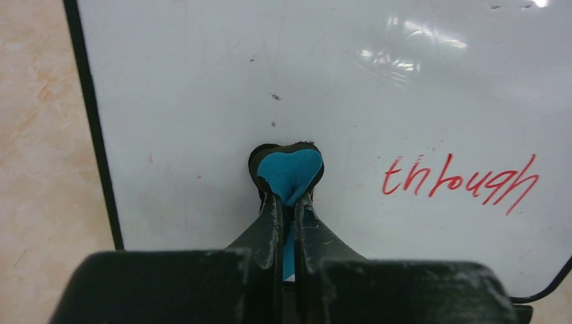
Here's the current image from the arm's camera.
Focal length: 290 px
Along the optical axis, pixel <16, 52> is offset behind pixel <312, 31> by 6 inches.
Along the optical axis, pixel <163, 160> is offset behind pixel <301, 231> by 3 inches.
The range from the camera to pixel <238, 114> is 6 inches.
distance from pixel <350, 163> to pixel <140, 248> is roughly 6 inches
Along the camera's viewing axis, pixel <350, 163> is 7 inches out.
Looking through the camera, pixel <140, 248> is about 7 inches away.
